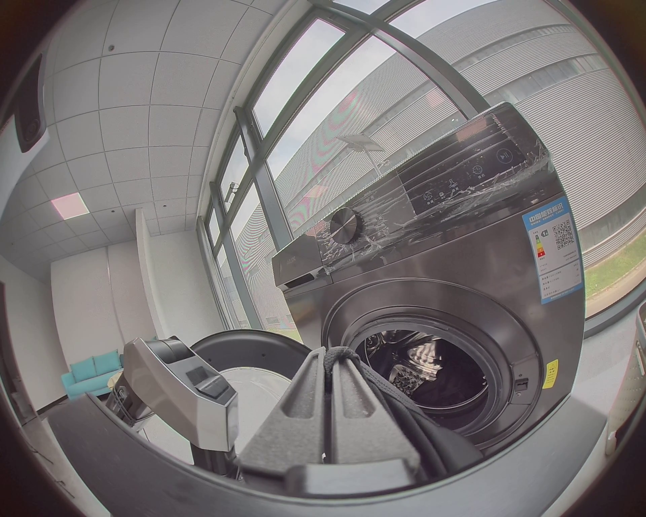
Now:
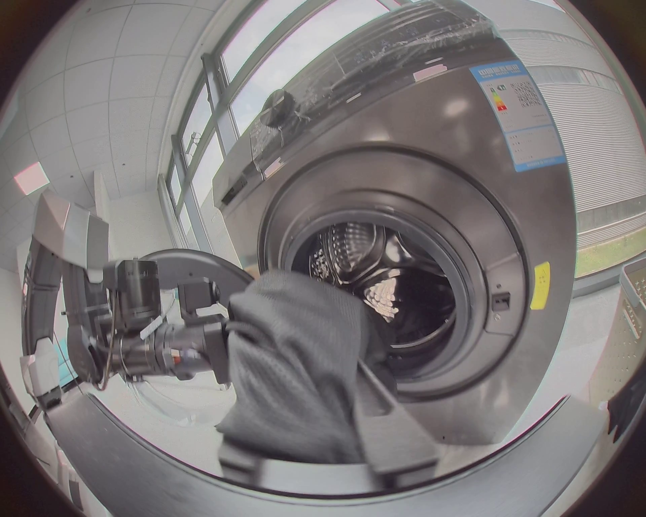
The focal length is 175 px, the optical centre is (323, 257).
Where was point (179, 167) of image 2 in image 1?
[217, 212]
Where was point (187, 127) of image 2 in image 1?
[224, 176]
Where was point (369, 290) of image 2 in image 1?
[413, 350]
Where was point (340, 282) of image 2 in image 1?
[385, 342]
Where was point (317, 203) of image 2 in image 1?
[382, 310]
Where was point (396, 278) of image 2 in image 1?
[437, 341]
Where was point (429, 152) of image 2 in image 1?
[479, 291]
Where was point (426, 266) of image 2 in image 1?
hidden
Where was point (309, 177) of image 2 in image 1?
[376, 291]
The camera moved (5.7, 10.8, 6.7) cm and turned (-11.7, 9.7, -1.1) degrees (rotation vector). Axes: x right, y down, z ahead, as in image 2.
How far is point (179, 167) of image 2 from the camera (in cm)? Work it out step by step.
Match in image 1: (217, 212)
Lens distortion: too large to triangulate
Estimated depth: about 205.1 cm
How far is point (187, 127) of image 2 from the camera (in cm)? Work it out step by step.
Match in image 1: (224, 176)
Lens distortion: too large to triangulate
Estimated depth: about 173.3 cm
